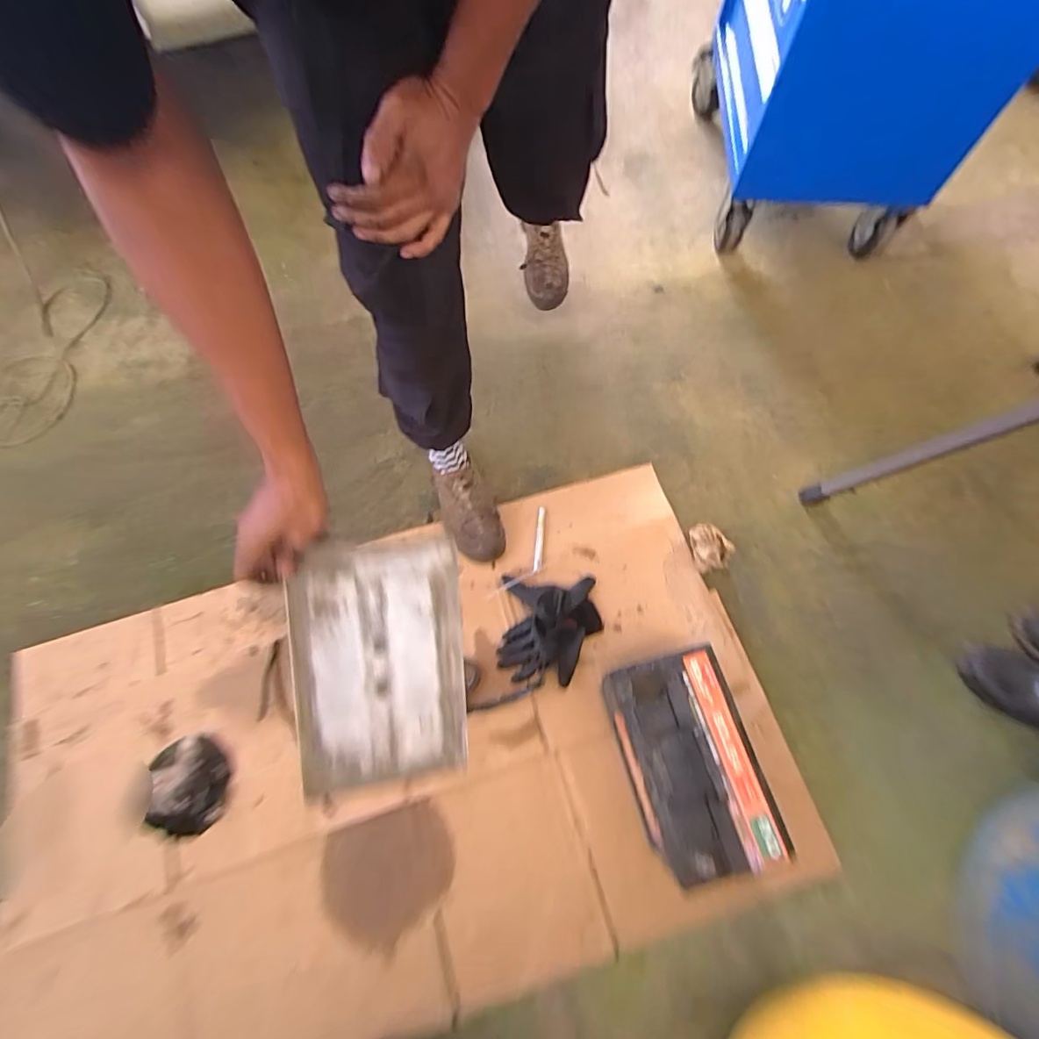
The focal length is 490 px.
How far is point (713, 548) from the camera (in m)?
0.962
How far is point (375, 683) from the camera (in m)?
0.565
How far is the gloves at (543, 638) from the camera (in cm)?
94.1
